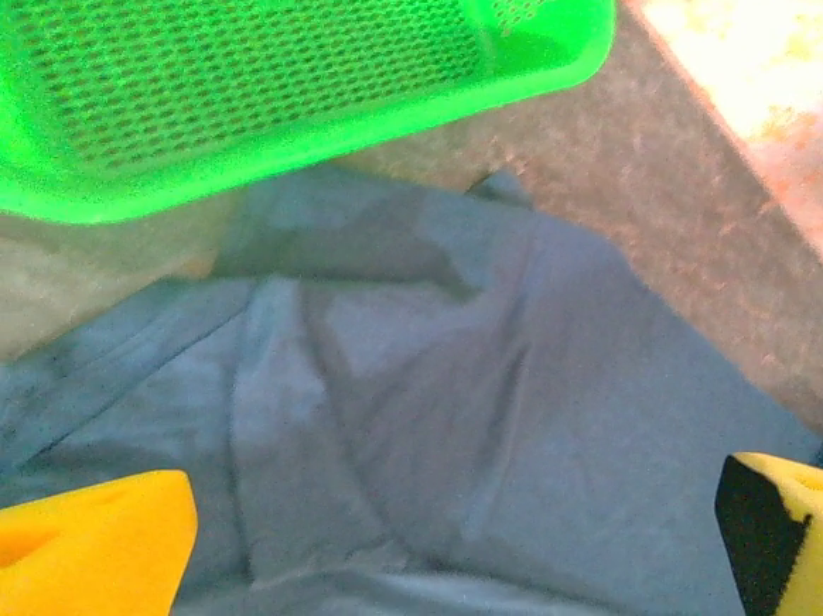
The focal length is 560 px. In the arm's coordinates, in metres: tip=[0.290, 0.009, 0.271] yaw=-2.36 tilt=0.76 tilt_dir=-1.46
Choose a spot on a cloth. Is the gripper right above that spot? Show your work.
Cloth: pixel (426, 403)
Where the gripper would land: (226, 390)
Gap right in the picture ≈ 0.129 m
Gap up in the picture ≈ -0.015 m
Picture right, in the arm's axes = (cos(yaw), sin(yaw)) = (cos(-2.36), sin(-2.36)) = (-0.710, -0.704)
Picture up, in the arm's axes = (-sin(yaw), cos(yaw)) = (0.704, -0.710)
Move = gap right * picture right + gap up * picture up = 0.129 * (-0.710, -0.704) + (-0.015) * (0.704, -0.710) = (-0.102, -0.080) m
Target = tip + move = (0.290, 0.009) + (-0.102, -0.080) = (0.188, -0.071) m
Length of the move = sqrt((-0.102)^2 + (-0.080)^2) = 0.130 m
Lined up (within 0.02 m)? 0.130 >= 0.02, so no
